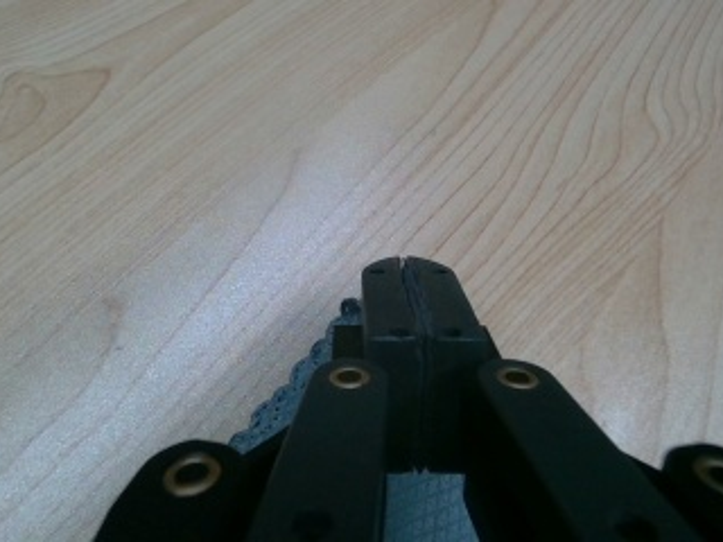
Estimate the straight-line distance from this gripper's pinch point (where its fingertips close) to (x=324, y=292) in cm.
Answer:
2.2

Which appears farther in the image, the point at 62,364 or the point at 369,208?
the point at 369,208

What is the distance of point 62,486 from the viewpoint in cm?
10.0

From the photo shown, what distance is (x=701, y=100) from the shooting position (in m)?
0.181

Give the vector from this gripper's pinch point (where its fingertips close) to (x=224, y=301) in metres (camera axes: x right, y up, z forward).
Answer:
(-0.042, 0.000, 0.009)

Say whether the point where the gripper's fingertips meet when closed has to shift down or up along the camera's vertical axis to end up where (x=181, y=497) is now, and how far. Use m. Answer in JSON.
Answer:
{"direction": "down", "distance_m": 0.018}

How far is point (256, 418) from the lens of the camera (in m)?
0.108

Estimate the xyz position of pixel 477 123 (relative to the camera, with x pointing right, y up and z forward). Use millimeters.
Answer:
(38, 48, 160)

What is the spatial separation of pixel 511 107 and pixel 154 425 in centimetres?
14.4

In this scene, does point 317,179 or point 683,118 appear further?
point 683,118

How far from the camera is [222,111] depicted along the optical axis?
5.82 inches

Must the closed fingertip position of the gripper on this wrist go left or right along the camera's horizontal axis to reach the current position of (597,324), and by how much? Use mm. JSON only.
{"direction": "right", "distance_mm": 56}

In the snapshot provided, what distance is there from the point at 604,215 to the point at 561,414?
0.105 metres

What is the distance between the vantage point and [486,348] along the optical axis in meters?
0.082

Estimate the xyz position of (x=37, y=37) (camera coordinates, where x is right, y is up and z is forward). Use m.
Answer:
(-0.101, 0.073, 0.150)

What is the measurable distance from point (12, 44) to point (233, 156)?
7.9cm

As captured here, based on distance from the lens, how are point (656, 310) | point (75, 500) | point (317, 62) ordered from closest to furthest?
1. point (75, 500)
2. point (656, 310)
3. point (317, 62)

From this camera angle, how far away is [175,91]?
14.9 cm

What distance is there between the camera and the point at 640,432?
12.3 cm

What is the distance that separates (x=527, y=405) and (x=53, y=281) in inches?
4.40

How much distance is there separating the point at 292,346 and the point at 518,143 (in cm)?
9.8

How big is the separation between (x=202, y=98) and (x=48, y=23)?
57mm

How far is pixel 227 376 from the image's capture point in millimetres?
115

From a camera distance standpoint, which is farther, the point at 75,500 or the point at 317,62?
the point at 317,62

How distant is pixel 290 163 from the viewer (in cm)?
14.3

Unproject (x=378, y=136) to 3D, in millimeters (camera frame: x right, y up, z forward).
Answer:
(5, 42, 152)

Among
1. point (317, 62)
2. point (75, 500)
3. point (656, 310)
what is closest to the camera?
point (75, 500)
